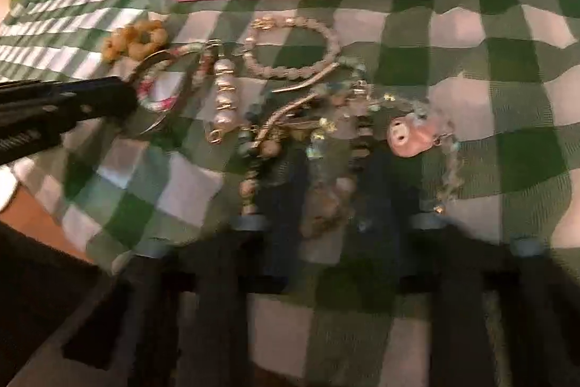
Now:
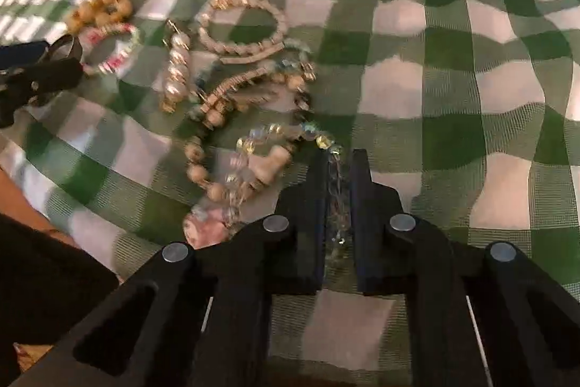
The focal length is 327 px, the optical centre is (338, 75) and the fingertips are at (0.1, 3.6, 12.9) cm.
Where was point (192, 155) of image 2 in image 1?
[247, 190]
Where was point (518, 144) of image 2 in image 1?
out of view
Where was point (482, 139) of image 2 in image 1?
[559, 155]
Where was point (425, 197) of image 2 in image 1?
[506, 221]
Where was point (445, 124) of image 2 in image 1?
[519, 141]
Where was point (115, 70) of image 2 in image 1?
[155, 103]
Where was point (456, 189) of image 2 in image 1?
[537, 210]
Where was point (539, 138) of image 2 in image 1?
out of view
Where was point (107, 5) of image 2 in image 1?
[140, 34]
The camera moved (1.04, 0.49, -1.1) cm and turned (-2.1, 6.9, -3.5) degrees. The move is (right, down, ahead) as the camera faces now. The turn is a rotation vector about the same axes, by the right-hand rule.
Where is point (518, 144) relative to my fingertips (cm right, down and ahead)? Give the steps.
In image 1: out of view, so can't triangulate
Estimated depth ≈ 11.8 cm
Right of the camera ≈ 7.4 cm
Down from the camera ≈ 2.9 cm
From the fingertips = (right, down, depth) − fingertips = (7.4, 2.9, 11.8) − (0.1, 3.6, 12.9) = (7.3, -0.7, -1.1) cm
Between the fingers? no
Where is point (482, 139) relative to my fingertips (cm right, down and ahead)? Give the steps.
In image 1: (559, 155)
Lens distortion: too large to triangulate
Estimated depth ≈ 12.3 cm
Right of the camera ≈ 5.9 cm
Down from the camera ≈ 2.6 cm
From the fingertips = (right, down, depth) − fingertips = (5.9, 2.6, 12.3) − (0.1, 3.6, 12.9) = (5.8, -1.0, -0.6) cm
Between the fingers? no
